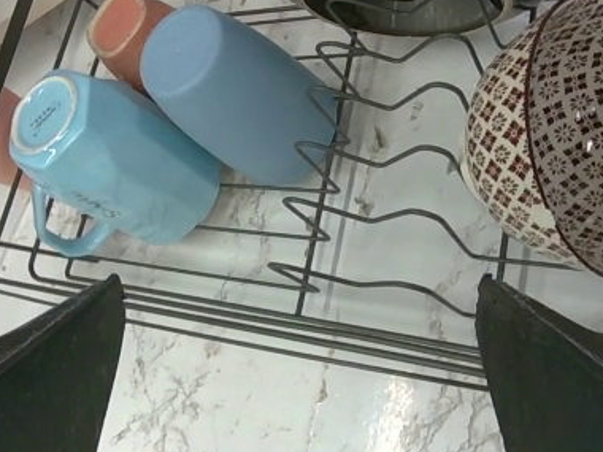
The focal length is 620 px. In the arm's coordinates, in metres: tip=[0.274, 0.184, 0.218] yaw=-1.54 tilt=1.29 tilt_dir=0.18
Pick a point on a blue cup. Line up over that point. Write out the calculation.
Blue cup: pixel (230, 88)
Where the gripper would land: (483, 384)
Error right in the picture: about -0.082 m
Error up in the picture: about 0.135 m
Picture right, in the arm's axes = (cos(yaw), sin(yaw)) = (cos(-1.54), sin(-1.54)) = (0.031, -1.000)
Picture up, in the arm's axes = (-sin(yaw), cos(yaw)) = (1.000, 0.031)
Move = error right * picture right + error up * picture up = -0.082 * (0.031, -1.000) + 0.135 * (1.000, 0.031) = (0.132, 0.086) m
Target = tip + move = (0.274, 0.184) + (0.132, 0.086) = (0.406, 0.270) m
Distance to move = sqrt(0.132^2 + 0.086^2) = 0.158 m
Lined up to begin with (within 0.02 m)? 0.158 >= 0.02, so no
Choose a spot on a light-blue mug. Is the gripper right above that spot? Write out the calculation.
Light-blue mug: pixel (99, 151)
Where the gripper would land: (483, 384)
Error right in the picture: about -0.161 m
Error up in the picture: about 0.116 m
Picture right, in the arm's axes = (cos(yaw), sin(yaw)) = (cos(-1.54), sin(-1.54)) = (0.031, -1.000)
Picture up, in the arm's axes = (-sin(yaw), cos(yaw)) = (1.000, 0.031)
Move = error right * picture right + error up * picture up = -0.161 * (0.031, -1.000) + 0.116 * (1.000, 0.031) = (0.111, 0.165) m
Target = tip + move = (0.274, 0.184) + (0.111, 0.165) = (0.385, 0.349) m
Distance to move = sqrt(0.111^2 + 0.165^2) = 0.199 m
Lined up (within 0.02 m)? 0.199 >= 0.02, so no
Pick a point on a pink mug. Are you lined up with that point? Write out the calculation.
Pink mug: pixel (127, 16)
Where the gripper would land: (483, 384)
Error right in the picture: about -0.155 m
Error up in the picture: about 0.205 m
Picture right, in the arm's axes = (cos(yaw), sin(yaw)) = (cos(-1.54), sin(-1.54)) = (0.031, -1.000)
Picture up, in the arm's axes = (-sin(yaw), cos(yaw)) = (1.000, 0.031)
Move = error right * picture right + error up * picture up = -0.155 * (0.031, -1.000) + 0.205 * (1.000, 0.031) = (0.200, 0.161) m
Target = tip + move = (0.274, 0.184) + (0.200, 0.161) = (0.474, 0.345) m
Distance to move = sqrt(0.200^2 + 0.161^2) = 0.257 m
Lined up (within 0.02 m)? 0.257 >= 0.02, so no
